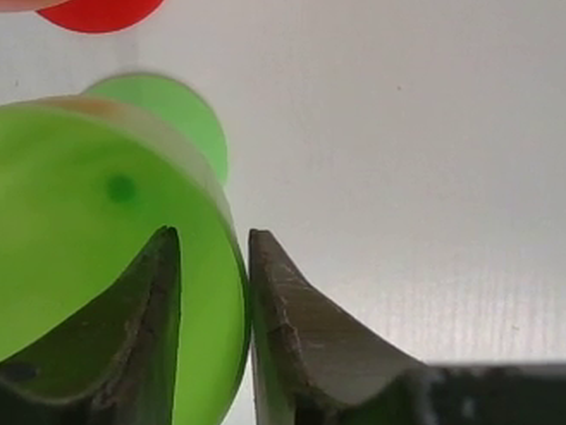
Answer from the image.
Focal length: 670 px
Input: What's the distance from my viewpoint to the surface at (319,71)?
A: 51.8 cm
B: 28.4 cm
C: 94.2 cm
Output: B
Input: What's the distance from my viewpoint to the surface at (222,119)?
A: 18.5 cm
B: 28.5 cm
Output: B
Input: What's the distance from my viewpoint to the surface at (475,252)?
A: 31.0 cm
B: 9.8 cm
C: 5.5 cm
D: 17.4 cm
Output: A
